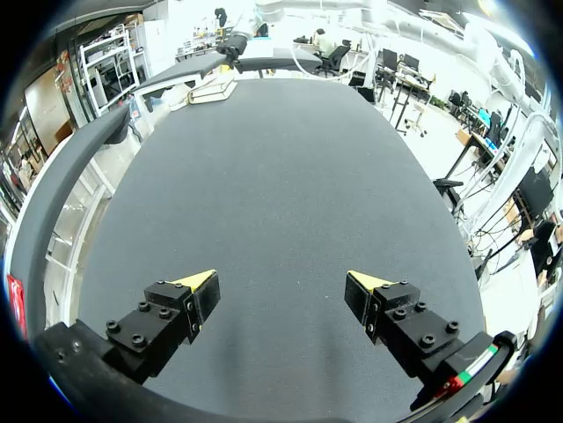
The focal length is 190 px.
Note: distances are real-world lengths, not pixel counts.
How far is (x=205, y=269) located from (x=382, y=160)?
37.8cm

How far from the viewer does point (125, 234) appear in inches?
8.94

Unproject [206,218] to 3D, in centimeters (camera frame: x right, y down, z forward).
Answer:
(-10.7, 1.3, 25.1)

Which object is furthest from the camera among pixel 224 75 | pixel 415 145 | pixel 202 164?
pixel 415 145

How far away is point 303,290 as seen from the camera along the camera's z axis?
198 mm

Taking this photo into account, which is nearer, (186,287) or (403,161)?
(186,287)

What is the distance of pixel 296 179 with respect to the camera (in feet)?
0.982

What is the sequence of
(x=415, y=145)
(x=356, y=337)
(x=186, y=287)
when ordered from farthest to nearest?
(x=415, y=145)
(x=356, y=337)
(x=186, y=287)

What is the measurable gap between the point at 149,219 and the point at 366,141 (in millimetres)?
468

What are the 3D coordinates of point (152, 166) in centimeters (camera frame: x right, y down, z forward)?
(-27.7, -9.4, 32.4)

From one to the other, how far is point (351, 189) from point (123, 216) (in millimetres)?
405

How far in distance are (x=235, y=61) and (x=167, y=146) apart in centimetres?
49.0

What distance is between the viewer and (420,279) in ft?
0.647

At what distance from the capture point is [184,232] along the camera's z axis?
237 mm

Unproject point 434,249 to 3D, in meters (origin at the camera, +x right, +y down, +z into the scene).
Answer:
(0.250, 0.065, 0.224)

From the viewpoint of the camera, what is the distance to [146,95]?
41.32 inches

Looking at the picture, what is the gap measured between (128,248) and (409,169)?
555mm

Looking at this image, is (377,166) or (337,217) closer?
(337,217)

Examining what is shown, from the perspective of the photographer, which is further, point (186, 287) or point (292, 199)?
point (292, 199)

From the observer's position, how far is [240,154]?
0.336 m

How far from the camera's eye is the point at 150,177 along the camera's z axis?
0.992ft

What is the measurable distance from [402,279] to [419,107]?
2918mm

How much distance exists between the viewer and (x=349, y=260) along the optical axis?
22.0 centimetres
